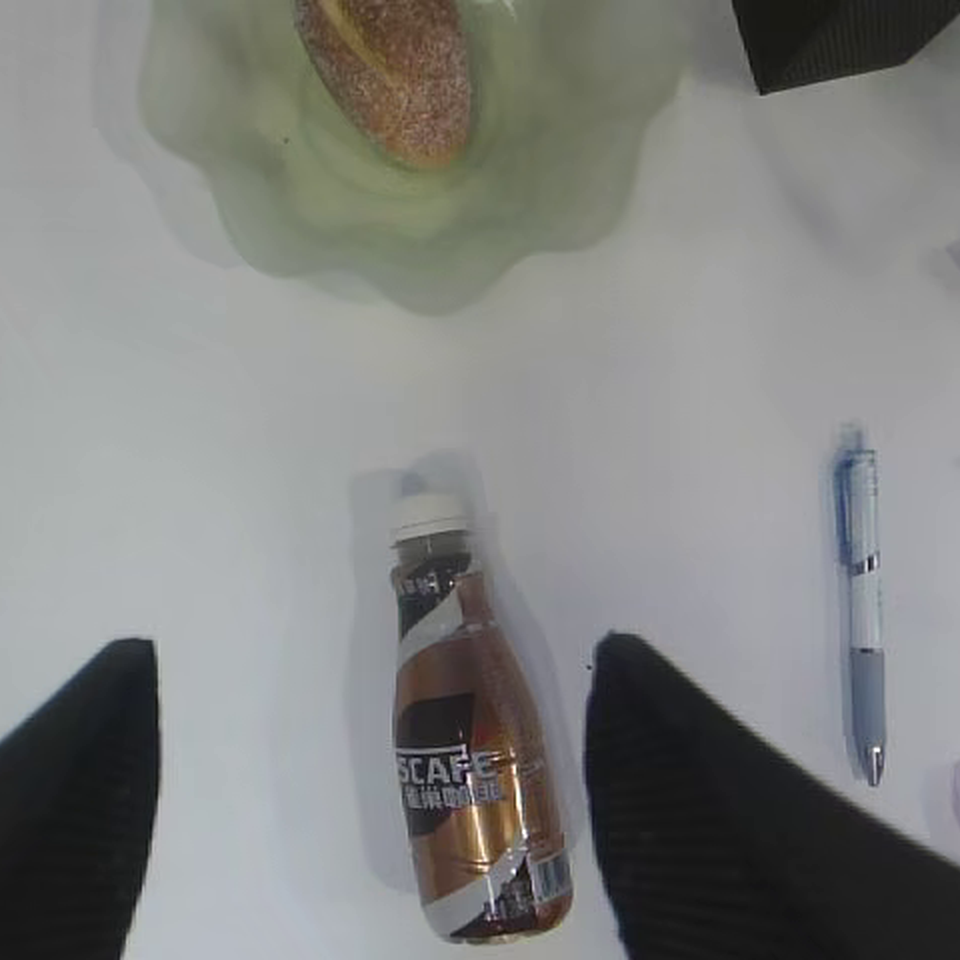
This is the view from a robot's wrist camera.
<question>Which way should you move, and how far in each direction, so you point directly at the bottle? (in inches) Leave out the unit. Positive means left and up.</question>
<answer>-1.6, -6.6</answer>
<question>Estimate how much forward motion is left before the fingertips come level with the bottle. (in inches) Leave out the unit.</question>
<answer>7.5</answer>
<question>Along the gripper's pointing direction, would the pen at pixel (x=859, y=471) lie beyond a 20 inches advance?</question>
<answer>no</answer>
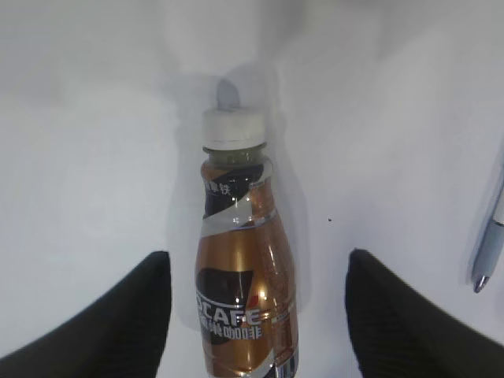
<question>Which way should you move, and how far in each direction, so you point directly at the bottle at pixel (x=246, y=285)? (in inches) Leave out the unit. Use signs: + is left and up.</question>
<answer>0.2, -2.0</answer>
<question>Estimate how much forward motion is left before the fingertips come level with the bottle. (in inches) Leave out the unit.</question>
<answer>2.5</answer>
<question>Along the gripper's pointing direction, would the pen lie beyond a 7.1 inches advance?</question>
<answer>no</answer>
